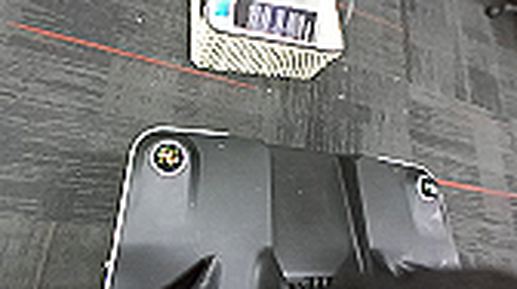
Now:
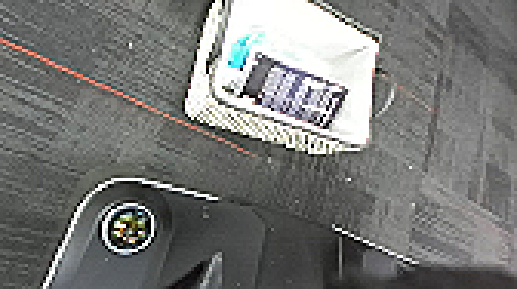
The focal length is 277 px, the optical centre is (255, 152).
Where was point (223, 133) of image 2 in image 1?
[226, 74]
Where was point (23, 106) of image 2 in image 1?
[74, 76]
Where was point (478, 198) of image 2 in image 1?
[467, 97]
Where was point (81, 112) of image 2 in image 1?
[116, 74]
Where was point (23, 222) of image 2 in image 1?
[95, 158]
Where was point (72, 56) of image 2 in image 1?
[99, 36]
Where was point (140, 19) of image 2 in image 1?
[141, 0]
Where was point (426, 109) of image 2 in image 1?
[397, 30]
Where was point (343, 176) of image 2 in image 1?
[336, 94]
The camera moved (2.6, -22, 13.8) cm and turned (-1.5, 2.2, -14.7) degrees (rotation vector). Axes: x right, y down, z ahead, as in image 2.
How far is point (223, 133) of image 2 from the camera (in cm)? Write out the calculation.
In image 1: (226, 74)
Lens distortion: small
Corrected for the turn = (226, 74) rotated by (1.5, -2.2, 14.7) degrees = (237, 60)
Parallax in y = 60 - 133 = -73 px
Pixels from centre = 60 - 152 = -92 px
Depth = (focal length * move down - pixels from centre * move ahead) / parallax = (277 * (-22) - (-92) * 13.8) / (-73) = (-6094 - (-1269.6)) / (-73) = -4824.4 / (-73) = 66.1 cm
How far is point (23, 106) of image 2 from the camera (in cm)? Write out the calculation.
In image 1: (74, 76)
Lens distortion: small
Corrected for the turn = (74, 76) rotated by (1.5, -2.2, 14.7) degrees = (84, 20)
Parallax in y = 20 - 106 = -86 px
Pixels from centre = 20 - 152 = -132 px
Depth = (focal length * move down - pixels from centre * move ahead) / parallax = (277 * (-22) - (-132) * 13.8) / (-86) = (-6094 - (-1821.6)) / (-86) = -4272.4 / (-86) = 49.7 cm
